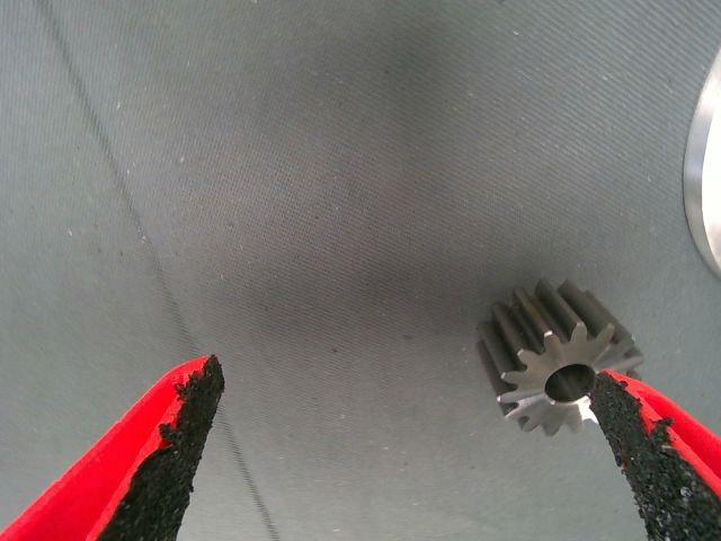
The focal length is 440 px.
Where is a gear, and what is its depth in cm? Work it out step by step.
Position in the image: (546, 344)
Edges: (500, 405), (601, 307)
Apparent size = sqrt((601 - 500)**2 + (405 - 307)**2) = 141 px
True size ~ 4.0 cm
Depth = focal length * true size / apparent size = 440 * 4.0 / 141 = 12.5 cm
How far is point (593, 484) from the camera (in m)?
0.185
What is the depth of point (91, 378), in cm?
14.4
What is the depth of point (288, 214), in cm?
12.2
